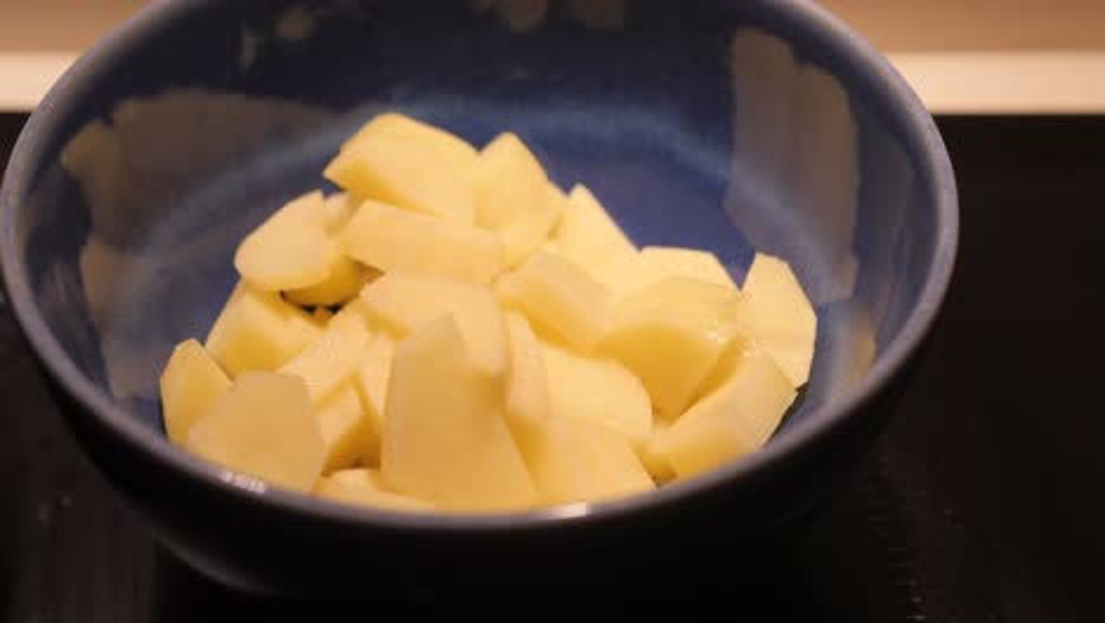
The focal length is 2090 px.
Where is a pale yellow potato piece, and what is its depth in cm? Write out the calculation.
Position in the image: (449, 428)
Edge pixels: (414, 336), (482, 510)
Span in pixels = √((482 − 414)² + (510 − 336)²) = 187 px
Real span ≈ 4.0 cm
Distance from the camera = focal length × real span / span in pixels = 2090 × 4.0 / 187 = 44.7 cm
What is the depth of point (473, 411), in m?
0.446
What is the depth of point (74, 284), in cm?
50.3
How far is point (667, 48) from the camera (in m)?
0.580
